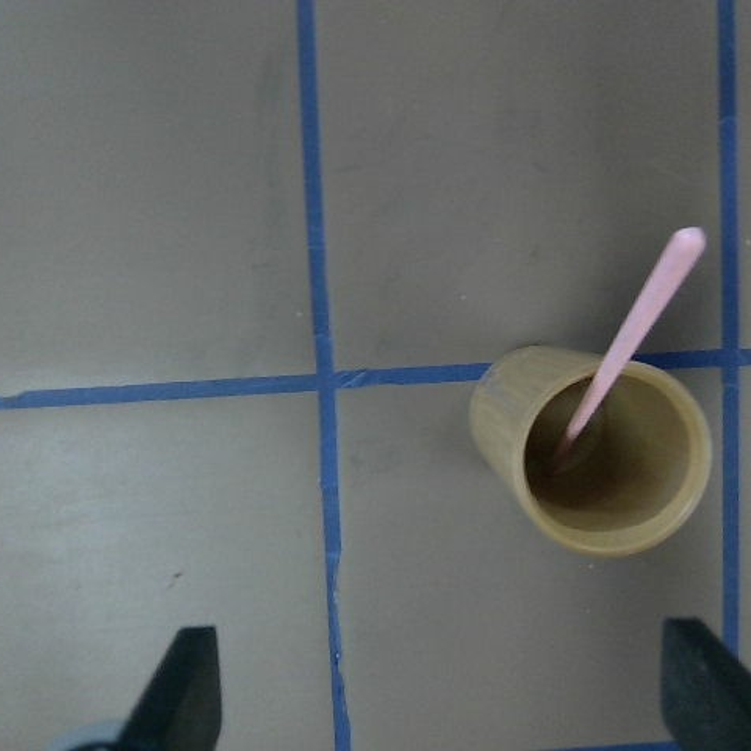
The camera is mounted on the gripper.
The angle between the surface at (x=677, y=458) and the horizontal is 90 degrees.
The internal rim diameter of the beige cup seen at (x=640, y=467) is 7.4 cm.
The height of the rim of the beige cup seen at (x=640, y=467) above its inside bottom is 11.7 cm.
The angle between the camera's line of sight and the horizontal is 85 degrees.
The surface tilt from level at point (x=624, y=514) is 89 degrees.
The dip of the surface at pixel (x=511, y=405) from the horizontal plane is 88 degrees.
